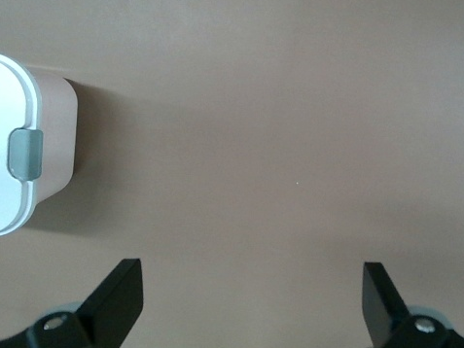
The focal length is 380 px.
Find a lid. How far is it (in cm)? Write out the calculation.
Location: (5, 137)
Endpoints: (5, 56), (5, 232)
Apparent size = 232 − 56 = 176 px
True size ≈ 22.7 cm
Distance from the camera = focal length × true size ÷ apparent size = 380 × 22.7 ÷ 176 = 49.0 cm
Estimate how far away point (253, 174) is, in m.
0.62
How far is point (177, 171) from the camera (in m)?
0.62
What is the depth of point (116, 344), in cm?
12.5
